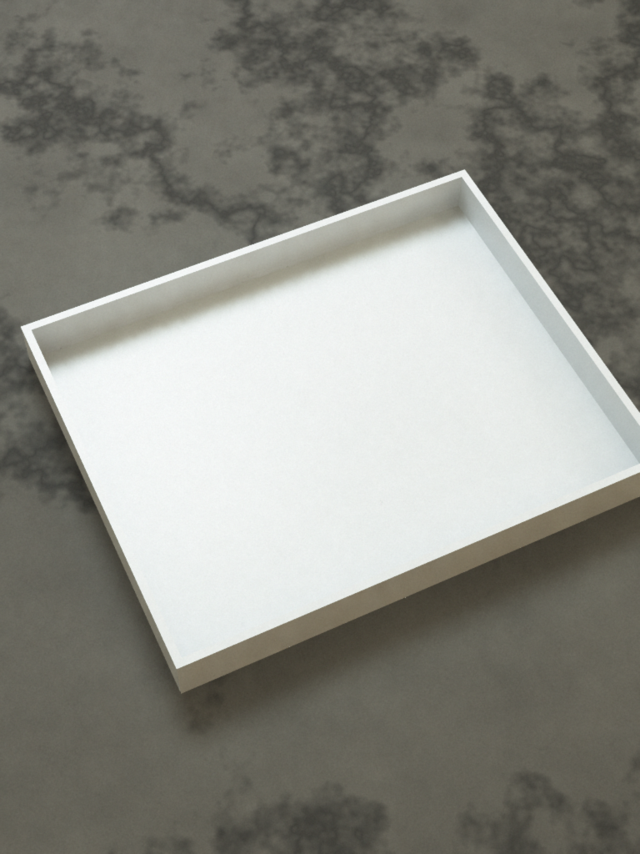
does the tray at (332,422) exceed 100 cm in distance from the camera
Options: Yes | No
No

Figure out whether the surface at (632,632) or the surface at (132,223) is nearer the camera.
Options: the surface at (632,632) | the surface at (132,223)
the surface at (632,632)

Report the depth value at the surface at (117,606).
Options: 233 cm | 60 cm | 118 cm
60 cm

Estimate the distance that separates the surface at (117,606) and the tray at (332,422).
Options: 26 cm | 13 cm
13 cm

Would the surface at (170,336) be farther from the viewpoint than the surface at (504,675)?
Options: Yes | No
Yes

